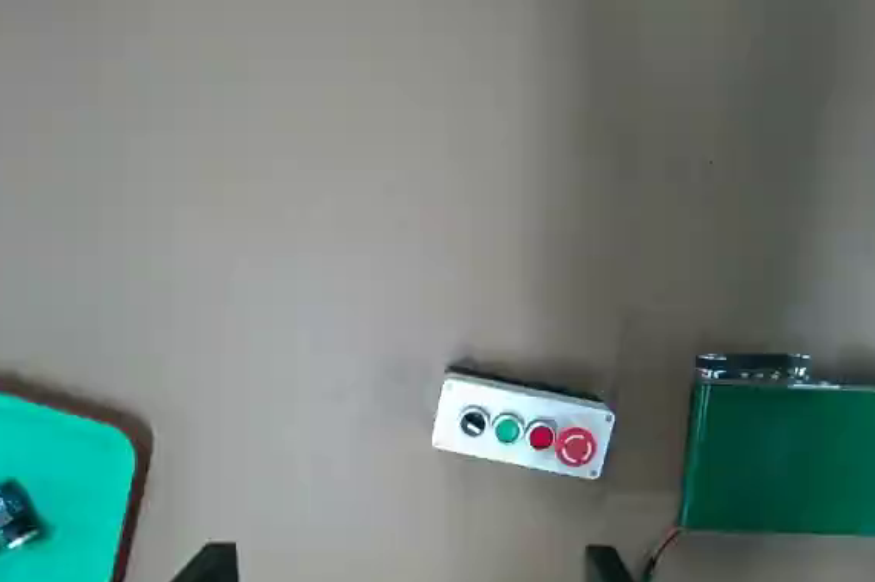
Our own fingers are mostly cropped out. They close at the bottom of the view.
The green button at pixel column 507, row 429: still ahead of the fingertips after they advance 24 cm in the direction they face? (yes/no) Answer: yes
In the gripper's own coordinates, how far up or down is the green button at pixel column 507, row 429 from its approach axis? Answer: 6.6 cm down
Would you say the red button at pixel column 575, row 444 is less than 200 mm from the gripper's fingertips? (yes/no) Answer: no
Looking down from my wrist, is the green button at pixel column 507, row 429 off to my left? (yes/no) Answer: no
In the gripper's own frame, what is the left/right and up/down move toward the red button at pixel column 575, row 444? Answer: 12.2 cm right / 7.8 cm down
